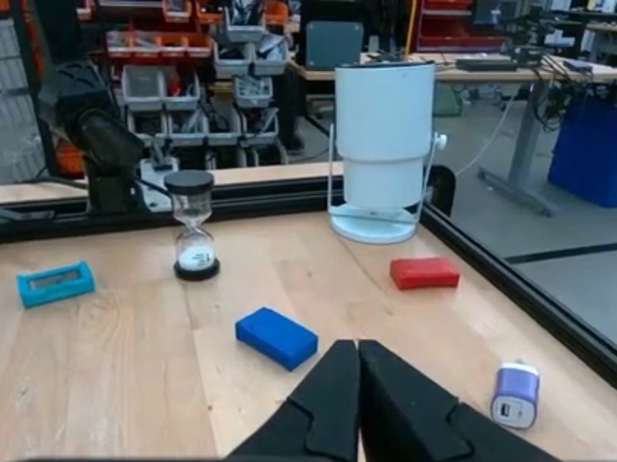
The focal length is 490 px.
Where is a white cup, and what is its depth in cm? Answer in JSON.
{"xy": [384, 140], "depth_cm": 51.3}
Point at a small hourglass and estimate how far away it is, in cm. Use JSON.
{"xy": [193, 227], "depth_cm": 48.2}
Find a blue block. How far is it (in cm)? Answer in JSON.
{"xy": [276, 337], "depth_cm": 39.1}
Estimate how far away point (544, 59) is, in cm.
249.1
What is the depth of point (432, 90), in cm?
51.9
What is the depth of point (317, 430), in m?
0.07
